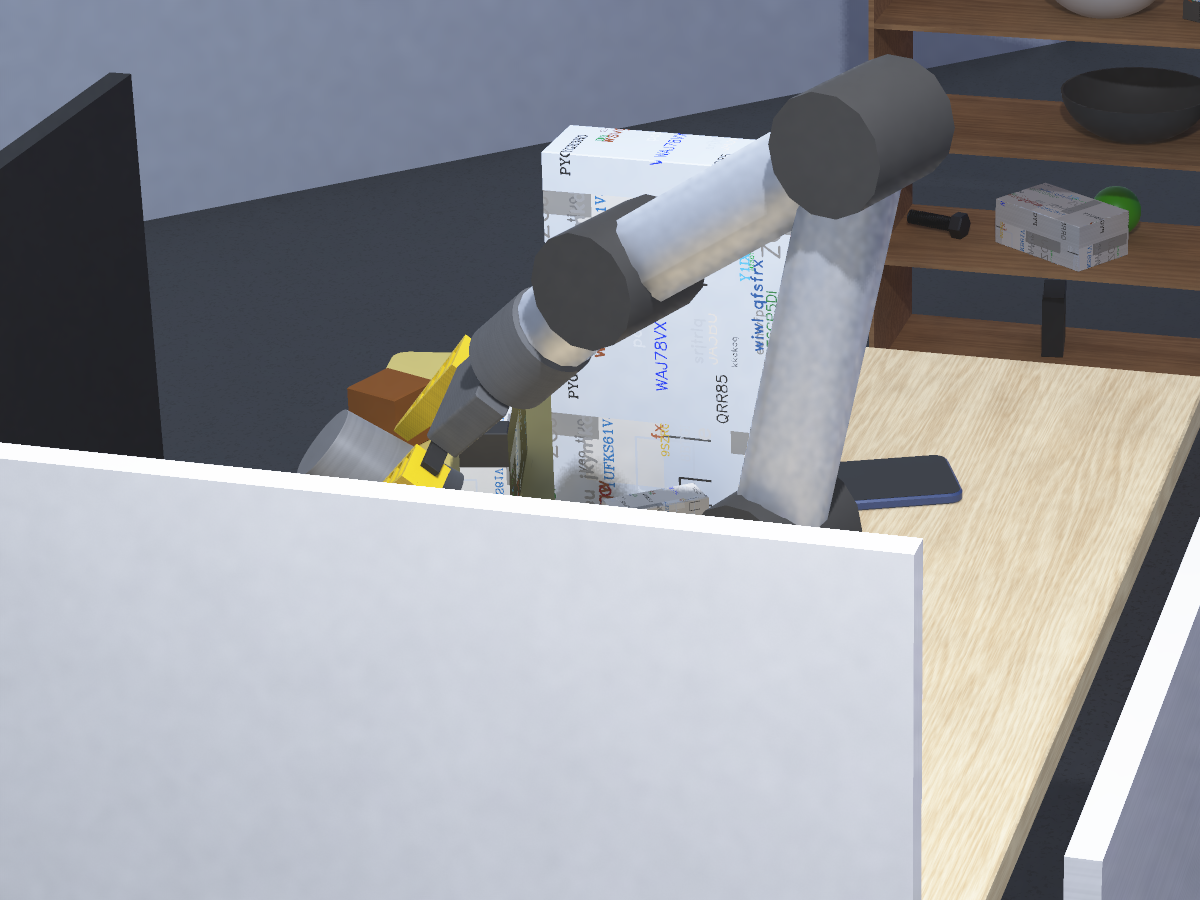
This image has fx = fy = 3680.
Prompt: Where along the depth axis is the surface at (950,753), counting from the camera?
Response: Close to 2.38 m.

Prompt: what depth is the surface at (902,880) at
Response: The depth is 1.95 m.

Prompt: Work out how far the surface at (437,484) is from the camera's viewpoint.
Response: About 2.40 m from the camera.

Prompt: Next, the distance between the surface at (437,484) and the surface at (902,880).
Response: About 0.56 m apart.

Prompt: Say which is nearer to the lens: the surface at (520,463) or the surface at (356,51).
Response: It's the surface at (520,463).

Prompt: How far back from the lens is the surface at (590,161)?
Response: 2.52 m from the camera.

